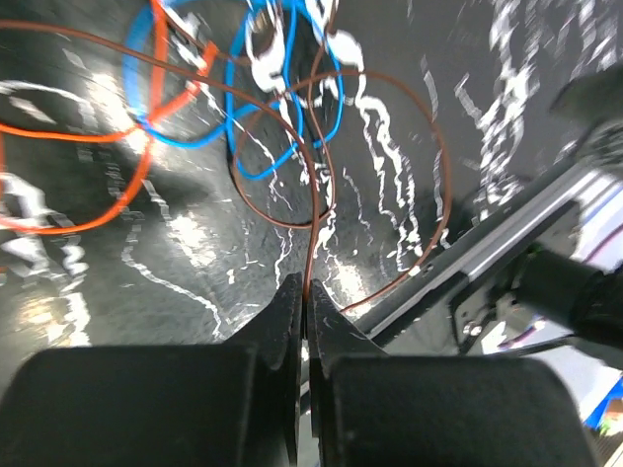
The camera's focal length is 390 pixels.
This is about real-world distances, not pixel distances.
how far away is the spot at pixel (563, 154) from the spot at pixel (578, 279)
Roughly 0.123m
Looking at this photo, is the spot at pixel (563, 154) or the spot at pixel (520, 59) farther from where the picture was taken?
The spot at pixel (563, 154)
distance from camera to the spot at pixel (578, 279)?
Roughly 0.324m
Depth to the spot at pixel (483, 76), please.
Roughly 0.268m
Straight-line distance, the spot at pixel (124, 351) to the spot at pixel (520, 59)?
Roughly 0.336m
From the viewpoint of this shot, is the spot at pixel (124, 351) under 0.01m away? Reply YES or NO.
NO
How far from the camera would you say the spot at pixel (69, 64) is?
Roughly 0.144m
